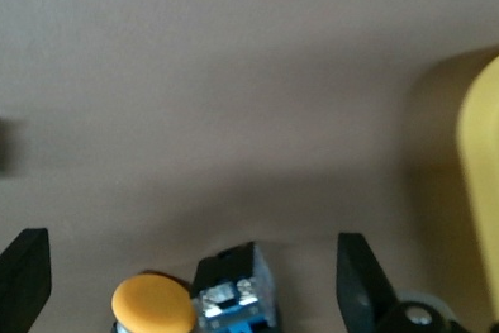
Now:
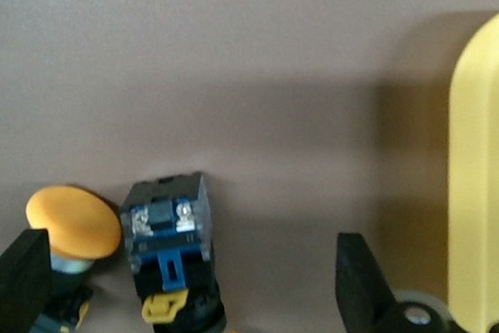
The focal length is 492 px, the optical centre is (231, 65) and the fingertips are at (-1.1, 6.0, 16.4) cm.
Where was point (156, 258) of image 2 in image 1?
[228, 332]
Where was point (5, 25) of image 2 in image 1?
[64, 147]
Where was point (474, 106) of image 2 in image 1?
[488, 146]
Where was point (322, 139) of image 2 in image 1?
[358, 197]
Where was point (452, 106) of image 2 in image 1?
[468, 151]
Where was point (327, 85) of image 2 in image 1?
[351, 148]
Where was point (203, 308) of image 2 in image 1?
out of view
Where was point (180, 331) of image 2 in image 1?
out of view
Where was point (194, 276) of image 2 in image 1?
out of view
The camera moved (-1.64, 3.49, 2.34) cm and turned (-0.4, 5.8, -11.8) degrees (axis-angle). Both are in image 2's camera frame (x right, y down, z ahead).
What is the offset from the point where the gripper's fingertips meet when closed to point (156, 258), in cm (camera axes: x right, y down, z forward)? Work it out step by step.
Match in image 1: (228, 332)
Lens distortion: small
With the camera's turn undone = (228, 332) rotated by (0.4, -5.8, 11.8) degrees = (124, 319)
Disparity in y = 319 − 258 = 61 px
Pixels from centre = 319 − 65 = 254 px
Depth = (focal length × move down − pixels from centre × move ahead) ÷ disparity = (492 × 3.49 − 254 × 2.34) ÷ 61 = (1717.08 − 594.36) ÷ 61 = 1122.72 ÷ 61 = 18.4 cm
Right of the camera = (x − centre x) × depth ÷ focal length = (156 − 231) × 18.4 ÷ 492 = -2.8 cm
Down from the camera = (y − centre y) × depth ÷ focal length = (258 − 65) × 18.4 ÷ 492 = 7.2 cm
From the fingertips = (right, down, depth) − fingertips = (-2.8, 7.2, 18.4) − (-1.1, 6.0, 16.4) = (-1.7, 1.2, 2.0) cm
Between the fingers? no
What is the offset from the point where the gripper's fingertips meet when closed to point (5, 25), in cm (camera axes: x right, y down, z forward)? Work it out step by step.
Match in image 1: (64, 147)
Lens distortion: small
With the camera's turn undone = (64, 147) rotated by (0.4, -5.8, 11.8) degrees = (-7, 104)
Disparity in y = 104 − 25 = 79 px
Pixels from centre = 104 − 65 = 39 px
Depth = (focal length × move down − pixels from centre × move ahead) ÷ disparity = (492 × 3.49 − 39 × 2.34) ÷ 79 = (1717.08 − 91.26) ÷ 79 = 1625.82 ÷ 79 = 20.6 cm
Right of the camera = (x − centre x) × depth ÷ focal length = (5 − 231) × 20.6 ÷ 492 = -9.5 cm
Down from the camera = (y − centre y) × depth ÷ focal length = (25 − 65) × 20.6 ÷ 492 = -1.7 cm
From the fingertips = (right, down, depth) − fingertips = (-9.5, -1.7, 20.6) − (-1.1, 6.0, 16.4) = (-8.4, -7.7, 4.2) cm
Between the fingers? no
